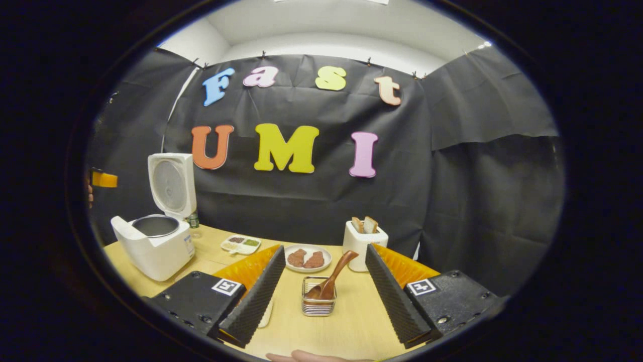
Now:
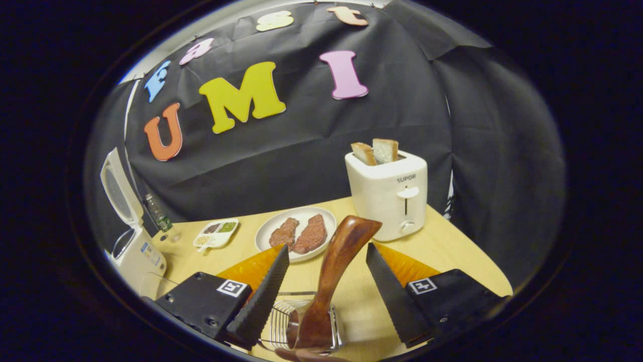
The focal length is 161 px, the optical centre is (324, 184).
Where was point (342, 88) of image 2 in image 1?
[357, 168]
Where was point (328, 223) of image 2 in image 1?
[326, 257]
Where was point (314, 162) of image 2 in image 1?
[320, 215]
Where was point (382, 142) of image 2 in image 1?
[369, 220]
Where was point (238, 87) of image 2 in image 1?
[286, 140]
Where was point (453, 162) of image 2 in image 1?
[421, 236]
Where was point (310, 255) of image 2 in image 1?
[315, 269]
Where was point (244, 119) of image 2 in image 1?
[281, 168]
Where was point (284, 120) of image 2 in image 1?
[308, 179]
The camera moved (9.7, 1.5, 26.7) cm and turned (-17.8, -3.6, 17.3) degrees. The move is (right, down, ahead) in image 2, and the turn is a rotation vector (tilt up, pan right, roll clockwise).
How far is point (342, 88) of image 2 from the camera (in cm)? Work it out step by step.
In image 1: (357, 168)
Lens distortion: too large to triangulate
Depth by eye ≈ 56.8 cm
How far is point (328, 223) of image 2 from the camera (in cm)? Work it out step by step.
In image 1: (326, 257)
Lens distortion: too large to triangulate
Depth by eye ≈ 37.8 cm
